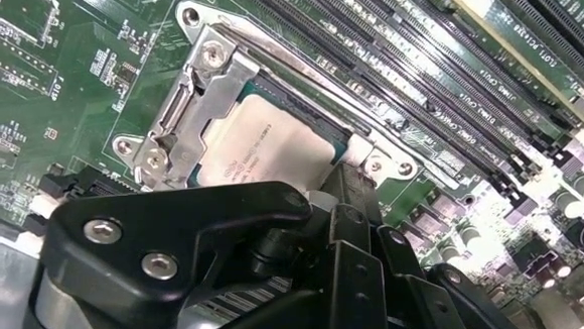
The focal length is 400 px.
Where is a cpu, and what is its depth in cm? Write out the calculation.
Location: (264, 144)
Opposite edges: (204, 139), (333, 144)
Apparent span = √((333 - 204)² + (144 - 139)²) = 129 px
True span ≈ 4.7 cm
Distance = focal length × true span / apparent span = 400 × 4.7 / 129 = 14.6 cm
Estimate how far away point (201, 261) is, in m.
0.091
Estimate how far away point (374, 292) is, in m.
0.087
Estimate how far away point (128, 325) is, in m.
0.068
